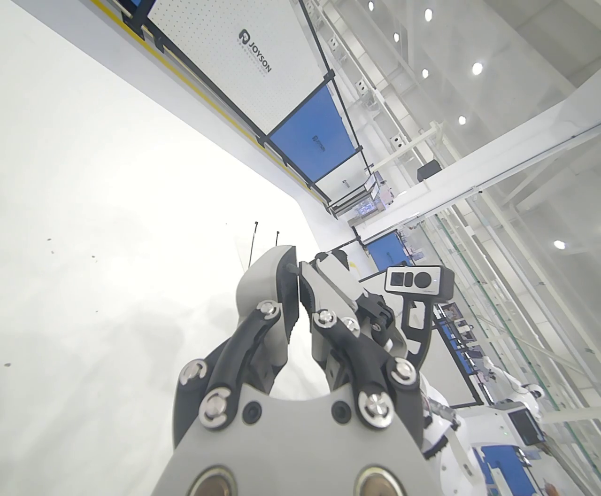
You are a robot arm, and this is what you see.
Prompt: Range to the spot at pixel (x=174, y=87)?
Response: 1.54 meters

Prompt: Check the photo: how much farther is the spot at pixel (x=482, y=284) than the spot at pixel (x=268, y=81)?
Response: 1.96 meters

Prompt: Of the two, the spot at pixel (x=136, y=319) and the spot at pixel (x=181, y=210), which is closest to the camera?
Response: The spot at pixel (x=136, y=319)

Prompt: The spot at pixel (x=136, y=319) and the spot at pixel (x=327, y=239): distance?
Response: 2.79 meters

Prompt: Give me the depth of the spot at pixel (x=264, y=152).
Response: 2.41 meters

